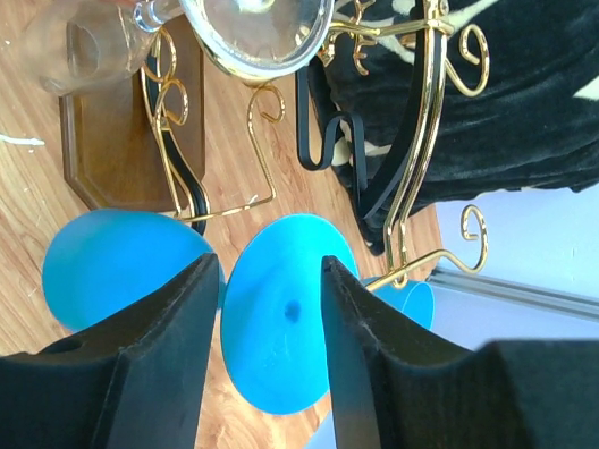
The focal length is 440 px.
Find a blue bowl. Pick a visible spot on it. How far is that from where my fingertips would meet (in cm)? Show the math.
Where the fingertips would meet: pixel (267, 266), depth ≈ 14.9 cm
Blue bowl: pixel (271, 329), depth ≈ 14.9 cm
Forward = object depth - fingertip depth = 14.9 - 14.9 = 0.0 cm
Right of the fingertips ≈ 0.1 cm
Down from the fingertips ≈ 2.1 cm
Distance = sqrt(forward^2 + right^2 + down^2) = sqrt(0.0^2 + 0.1^2 + 2.1^2) = 2.1 cm
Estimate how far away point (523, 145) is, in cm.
46.0
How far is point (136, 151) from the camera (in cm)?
40.2
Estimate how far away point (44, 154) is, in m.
0.357
